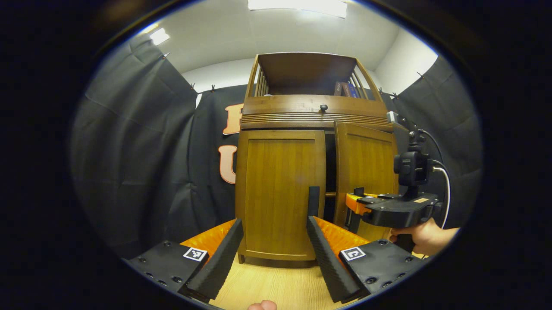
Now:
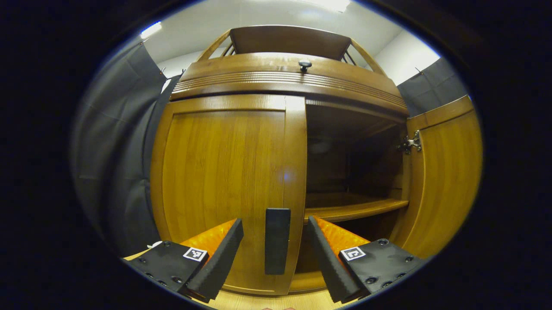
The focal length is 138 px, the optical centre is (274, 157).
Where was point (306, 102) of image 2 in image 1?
[325, 133]
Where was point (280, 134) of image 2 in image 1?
[311, 155]
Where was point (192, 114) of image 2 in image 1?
[258, 142]
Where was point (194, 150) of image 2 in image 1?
[263, 163]
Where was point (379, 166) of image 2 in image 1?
hidden
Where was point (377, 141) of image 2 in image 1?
hidden
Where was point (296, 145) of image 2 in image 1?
[320, 161]
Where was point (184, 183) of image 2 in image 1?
[256, 182]
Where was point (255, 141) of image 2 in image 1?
[298, 159]
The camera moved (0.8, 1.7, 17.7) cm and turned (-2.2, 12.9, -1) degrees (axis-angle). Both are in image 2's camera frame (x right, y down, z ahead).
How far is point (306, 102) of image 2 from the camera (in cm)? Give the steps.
In image 1: (325, 133)
Lens distortion: too large to triangulate
Estimated depth ~ 22.0 cm
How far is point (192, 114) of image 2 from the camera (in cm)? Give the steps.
In image 1: (258, 142)
Lens distortion: too large to triangulate
Estimated depth ~ 19.4 cm
